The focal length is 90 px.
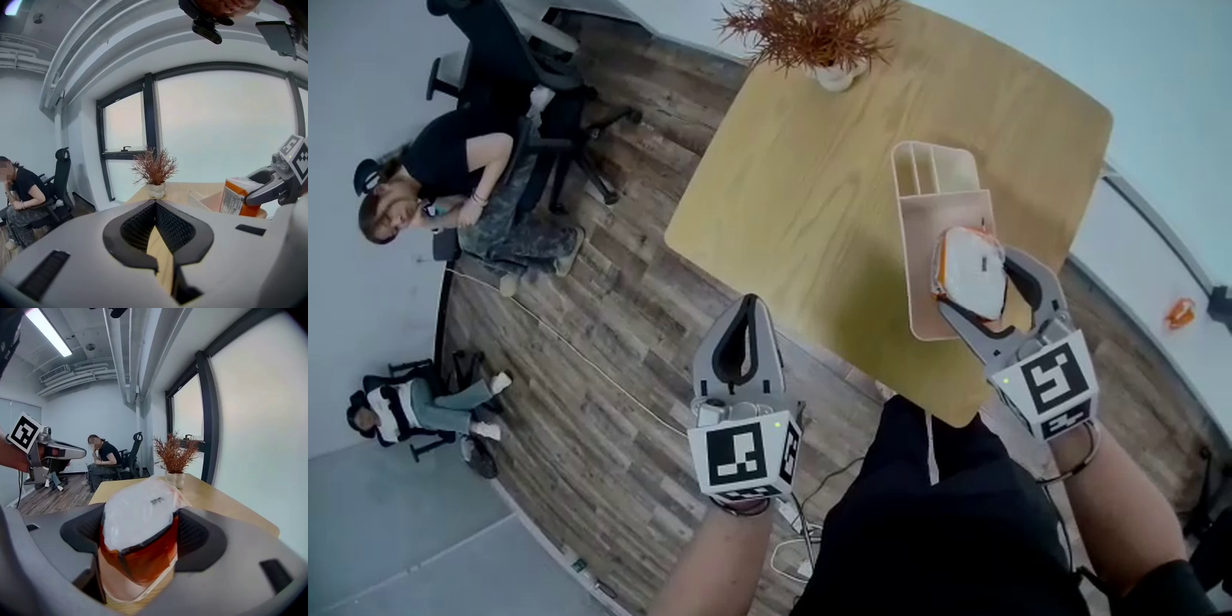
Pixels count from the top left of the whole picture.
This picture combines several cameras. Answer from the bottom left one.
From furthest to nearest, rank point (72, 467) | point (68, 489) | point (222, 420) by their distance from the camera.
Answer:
1. point (72, 467)
2. point (68, 489)
3. point (222, 420)

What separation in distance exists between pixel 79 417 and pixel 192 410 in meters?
2.880

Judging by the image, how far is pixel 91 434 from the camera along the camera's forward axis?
218.4 centimetres

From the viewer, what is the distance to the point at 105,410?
2106 millimetres

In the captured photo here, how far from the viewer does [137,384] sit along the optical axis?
5.593 ft

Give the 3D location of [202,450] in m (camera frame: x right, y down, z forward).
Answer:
(0.463, -0.105, 0.826)

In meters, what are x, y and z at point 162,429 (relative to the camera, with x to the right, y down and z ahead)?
(0.145, -0.559, 1.508)

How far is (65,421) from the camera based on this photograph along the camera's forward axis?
73.42 inches

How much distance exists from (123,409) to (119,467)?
1790 millimetres

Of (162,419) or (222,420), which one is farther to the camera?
(162,419)

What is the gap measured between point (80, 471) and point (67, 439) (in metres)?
1.118

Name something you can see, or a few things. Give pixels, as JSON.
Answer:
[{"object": "tissue pack", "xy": [139, 530]}]

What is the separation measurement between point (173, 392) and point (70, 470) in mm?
3537

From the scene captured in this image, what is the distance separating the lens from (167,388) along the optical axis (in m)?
1.244

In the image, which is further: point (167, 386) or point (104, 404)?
point (104, 404)

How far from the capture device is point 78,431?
2.060 m

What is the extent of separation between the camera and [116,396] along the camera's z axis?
207.3cm

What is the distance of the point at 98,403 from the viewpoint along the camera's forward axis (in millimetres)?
2014
